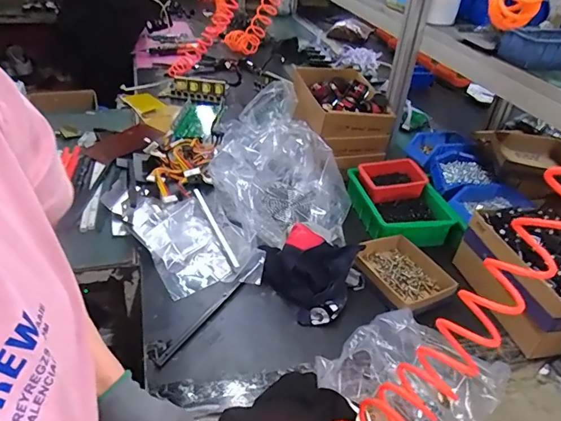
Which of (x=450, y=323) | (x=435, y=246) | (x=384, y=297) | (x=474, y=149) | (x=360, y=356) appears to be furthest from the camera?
(x=474, y=149)

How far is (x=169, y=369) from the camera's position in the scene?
0.670 metres

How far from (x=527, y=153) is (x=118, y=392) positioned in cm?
101.6

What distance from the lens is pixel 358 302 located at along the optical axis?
83.3cm

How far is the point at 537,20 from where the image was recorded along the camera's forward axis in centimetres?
92.1

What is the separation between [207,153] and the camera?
1.120 meters

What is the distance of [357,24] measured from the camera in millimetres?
2194

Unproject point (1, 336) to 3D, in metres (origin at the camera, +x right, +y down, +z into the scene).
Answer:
(-0.151, 0.068, 0.241)

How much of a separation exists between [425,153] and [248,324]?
25.10 inches

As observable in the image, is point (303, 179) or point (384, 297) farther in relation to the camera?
point (303, 179)

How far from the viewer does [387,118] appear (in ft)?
3.547

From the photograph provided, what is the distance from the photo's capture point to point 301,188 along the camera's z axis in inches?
41.75

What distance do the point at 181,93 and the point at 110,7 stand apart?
49.3 cm

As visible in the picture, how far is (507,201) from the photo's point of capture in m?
0.978

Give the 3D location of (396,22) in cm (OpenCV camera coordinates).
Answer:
(28.1, -45.5, 107.9)

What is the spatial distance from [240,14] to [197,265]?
186.6 cm

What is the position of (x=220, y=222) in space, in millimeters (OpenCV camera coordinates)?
(-127, 25, 953)

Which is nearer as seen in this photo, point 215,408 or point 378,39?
point 215,408

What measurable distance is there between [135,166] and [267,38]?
1176 mm

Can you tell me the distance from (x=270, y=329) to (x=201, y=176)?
17.83 inches

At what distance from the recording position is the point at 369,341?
71.3 centimetres

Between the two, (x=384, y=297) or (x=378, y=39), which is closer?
(x=384, y=297)

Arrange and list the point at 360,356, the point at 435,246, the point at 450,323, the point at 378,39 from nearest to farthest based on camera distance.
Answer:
the point at 450,323
the point at 360,356
the point at 435,246
the point at 378,39
